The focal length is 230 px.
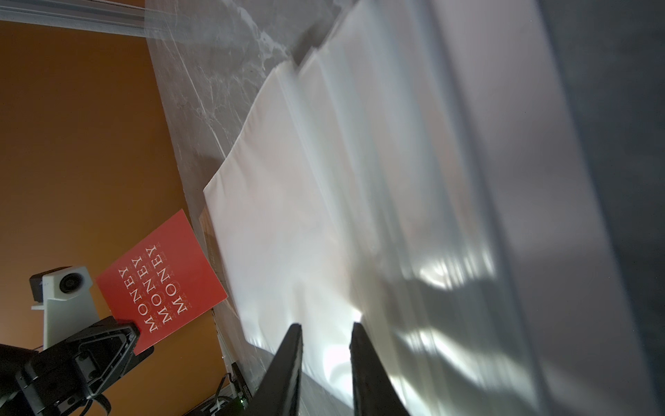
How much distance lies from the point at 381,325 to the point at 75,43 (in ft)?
2.457

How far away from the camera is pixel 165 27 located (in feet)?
1.084

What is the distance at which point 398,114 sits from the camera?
0.238 feet

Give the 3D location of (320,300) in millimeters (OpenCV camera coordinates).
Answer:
(-3, 46, 119)

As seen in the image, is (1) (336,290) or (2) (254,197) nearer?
(1) (336,290)

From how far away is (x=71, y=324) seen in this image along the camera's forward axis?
273 millimetres

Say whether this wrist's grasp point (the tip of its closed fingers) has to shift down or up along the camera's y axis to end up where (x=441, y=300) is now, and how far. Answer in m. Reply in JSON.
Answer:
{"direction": "up", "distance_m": 0.020}

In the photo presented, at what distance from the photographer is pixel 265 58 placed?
0.134 meters

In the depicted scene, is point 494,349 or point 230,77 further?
point 230,77

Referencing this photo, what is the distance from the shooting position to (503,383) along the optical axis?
6.8 centimetres

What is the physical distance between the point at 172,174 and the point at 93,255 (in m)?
0.235

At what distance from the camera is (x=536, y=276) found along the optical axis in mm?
57

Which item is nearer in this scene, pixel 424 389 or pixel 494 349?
pixel 494 349

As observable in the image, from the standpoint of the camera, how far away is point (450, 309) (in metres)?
0.076

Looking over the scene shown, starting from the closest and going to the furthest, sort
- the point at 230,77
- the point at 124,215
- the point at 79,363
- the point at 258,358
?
the point at 230,77 → the point at 79,363 → the point at 258,358 → the point at 124,215

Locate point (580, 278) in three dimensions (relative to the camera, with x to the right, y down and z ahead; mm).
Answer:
(56, 16, 51)

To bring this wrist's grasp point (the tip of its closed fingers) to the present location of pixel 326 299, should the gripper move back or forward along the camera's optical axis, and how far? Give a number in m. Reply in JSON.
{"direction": "forward", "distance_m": 0.021}

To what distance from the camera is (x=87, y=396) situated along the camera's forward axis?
253mm

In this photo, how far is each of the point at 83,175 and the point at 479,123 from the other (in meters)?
0.724

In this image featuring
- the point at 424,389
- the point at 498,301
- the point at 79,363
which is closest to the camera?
the point at 498,301

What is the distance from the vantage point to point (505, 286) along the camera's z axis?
0.063 m

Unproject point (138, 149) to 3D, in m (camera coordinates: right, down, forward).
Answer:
(-0.447, -0.120, 0.556)

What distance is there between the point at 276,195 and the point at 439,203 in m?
0.079

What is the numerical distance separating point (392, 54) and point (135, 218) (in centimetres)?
69.9

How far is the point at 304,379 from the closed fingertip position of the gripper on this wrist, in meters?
0.143

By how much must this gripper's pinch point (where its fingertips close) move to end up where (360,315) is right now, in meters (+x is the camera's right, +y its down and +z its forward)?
(0.015, -0.005, 0.008)

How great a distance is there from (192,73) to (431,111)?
11.81 inches
